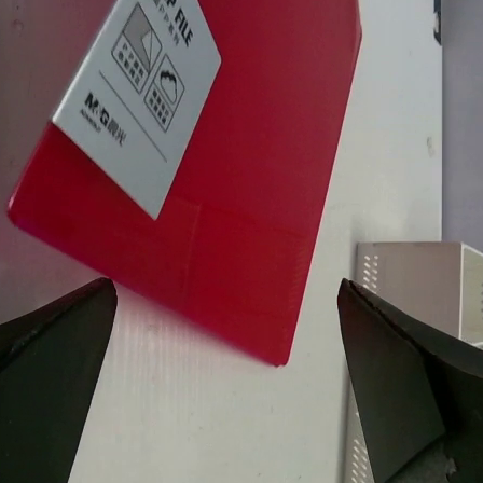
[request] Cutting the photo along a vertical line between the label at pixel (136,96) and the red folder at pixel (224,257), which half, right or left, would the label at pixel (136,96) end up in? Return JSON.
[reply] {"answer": "left"}
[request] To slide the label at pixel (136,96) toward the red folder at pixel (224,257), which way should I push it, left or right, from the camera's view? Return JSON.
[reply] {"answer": "right"}
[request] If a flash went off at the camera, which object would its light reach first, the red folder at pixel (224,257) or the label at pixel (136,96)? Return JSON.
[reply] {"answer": "the label"}
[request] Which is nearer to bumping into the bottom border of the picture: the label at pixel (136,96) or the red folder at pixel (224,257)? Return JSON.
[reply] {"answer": "the red folder"}
